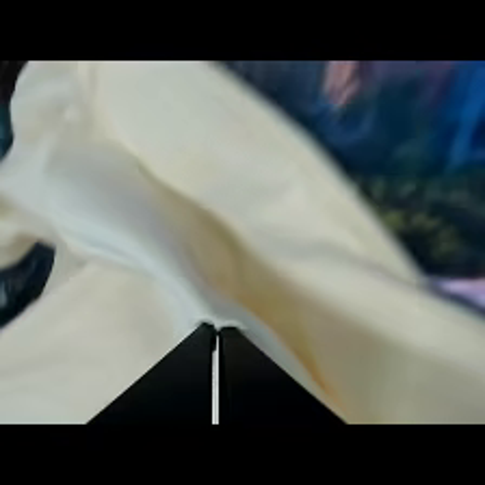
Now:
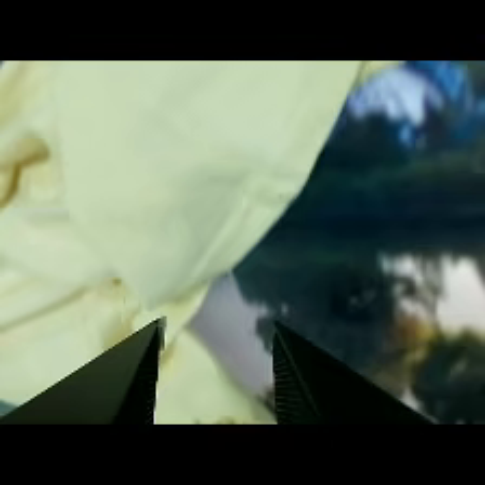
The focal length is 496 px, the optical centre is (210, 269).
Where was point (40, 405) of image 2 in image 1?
on the gripper
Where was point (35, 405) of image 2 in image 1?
on the gripper
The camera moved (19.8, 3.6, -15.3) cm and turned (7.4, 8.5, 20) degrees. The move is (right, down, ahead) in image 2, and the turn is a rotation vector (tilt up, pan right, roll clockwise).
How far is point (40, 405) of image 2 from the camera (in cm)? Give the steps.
In image 1: it moves with the camera, so can't triangulate
Depth by eye ≈ 14.3 cm
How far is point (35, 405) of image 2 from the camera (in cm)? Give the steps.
In image 1: it moves with the camera, so can't triangulate
Depth by eye ≈ 14.3 cm
